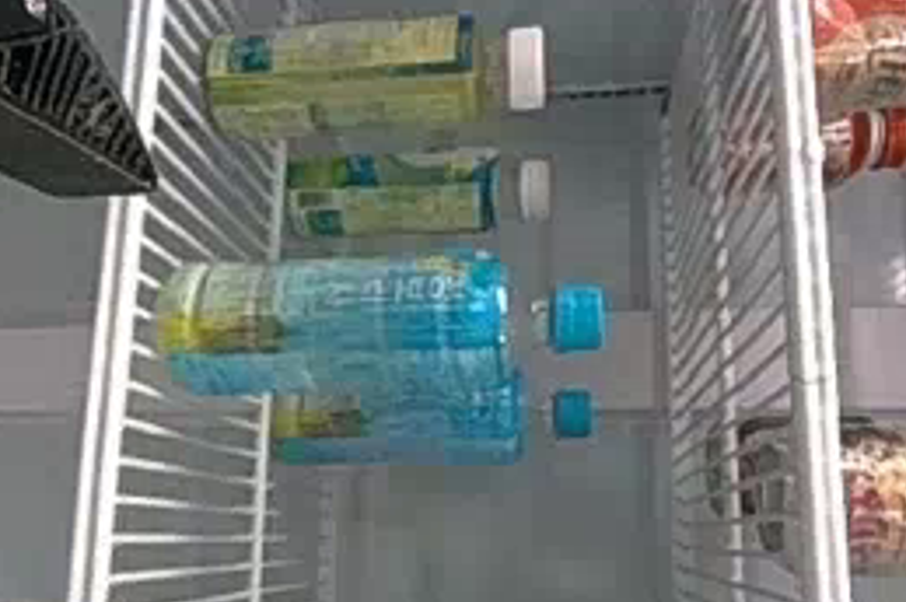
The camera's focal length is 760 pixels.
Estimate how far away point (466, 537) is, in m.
0.643
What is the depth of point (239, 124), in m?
0.408
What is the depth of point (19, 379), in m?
0.730
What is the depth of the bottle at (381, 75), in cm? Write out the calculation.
Real span ≈ 17.4 cm
Edges: (207, 87), (542, 64)
Span in the image = √((542 − 207)² + (87 − 64)²) = 336 px
Distance from the camera = focal length × real span / span in the image = 760 × 17.4 / 336 = 39.4 cm
